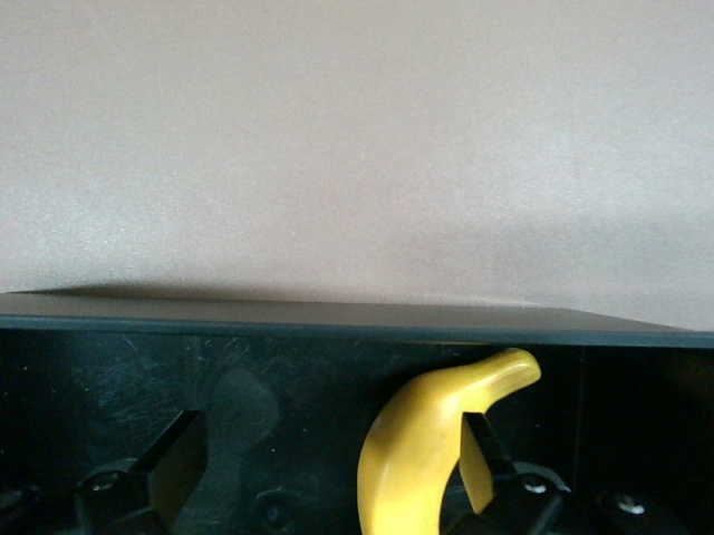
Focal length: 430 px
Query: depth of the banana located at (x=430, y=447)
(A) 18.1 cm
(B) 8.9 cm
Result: (A) 18.1 cm
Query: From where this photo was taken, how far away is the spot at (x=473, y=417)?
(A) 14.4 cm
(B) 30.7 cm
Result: (A) 14.4 cm
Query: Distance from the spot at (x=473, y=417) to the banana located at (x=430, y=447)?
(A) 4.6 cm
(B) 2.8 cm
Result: (A) 4.6 cm
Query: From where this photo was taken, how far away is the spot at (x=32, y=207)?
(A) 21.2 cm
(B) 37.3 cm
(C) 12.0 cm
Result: (A) 21.2 cm
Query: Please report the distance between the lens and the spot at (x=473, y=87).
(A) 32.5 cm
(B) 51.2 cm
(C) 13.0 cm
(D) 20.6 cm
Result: (D) 20.6 cm
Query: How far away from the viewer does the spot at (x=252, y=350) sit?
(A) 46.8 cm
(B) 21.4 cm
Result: (B) 21.4 cm
